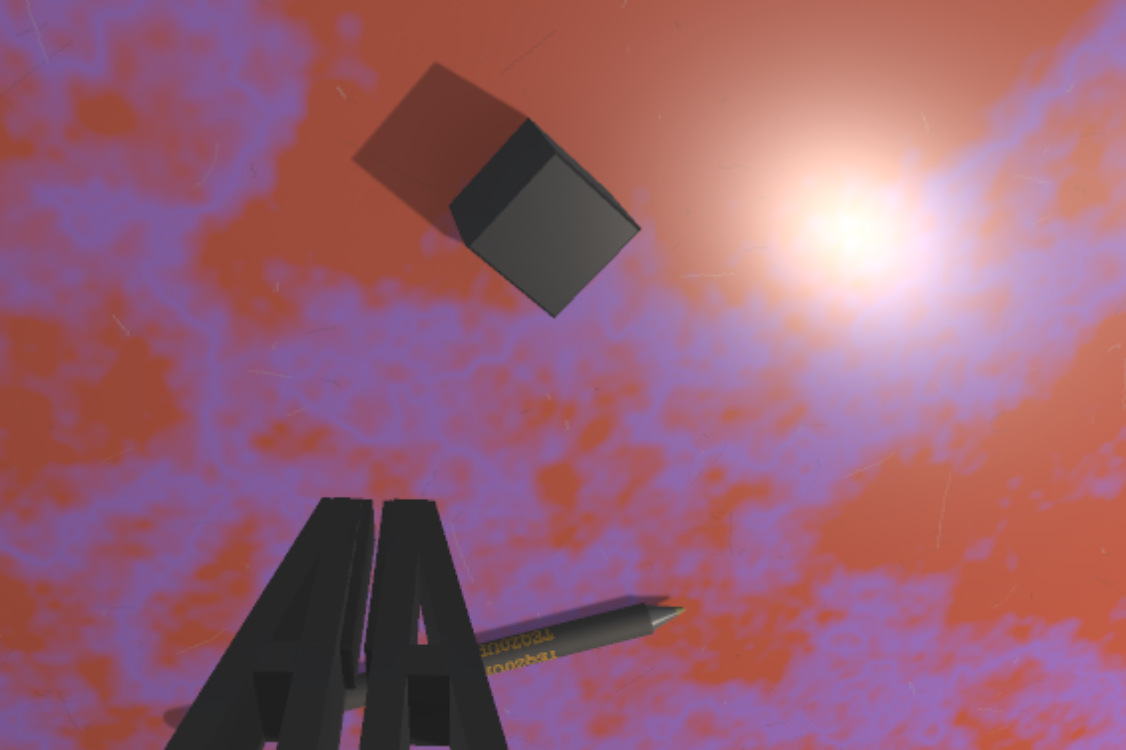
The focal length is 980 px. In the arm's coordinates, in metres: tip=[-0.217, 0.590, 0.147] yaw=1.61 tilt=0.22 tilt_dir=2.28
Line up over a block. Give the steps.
Block: pixel (542, 219)
Going straight down, the gripper lands at: (336, 155)
Offset right in the image ≈ 0.040 m
Offset up in the image ≈ -0.007 m
Image right, in the arm's axes = (cos(yaw), sin(yaw)) = (cos(1.61), sin(1.61)) = (-0.039, 0.999)
Image up, in the arm's axes = (-sin(yaw), cos(yaw)) = (-0.999, -0.039)
Move = offset right · image right + offset up · image up = 0.040 · (-0.039, 0.999) + (-0.007) · (-0.999, -0.039) = (0.005, 0.040) m
Goal = tip + move = (-0.217, 0.590) + (0.005, 0.040) = (-0.212, 0.630) m
Length of the move = √(0.005² + 0.040²) = 0.040 m
Lined up already (within 0.02 m)? 0.040 ≥ 0.02, so no
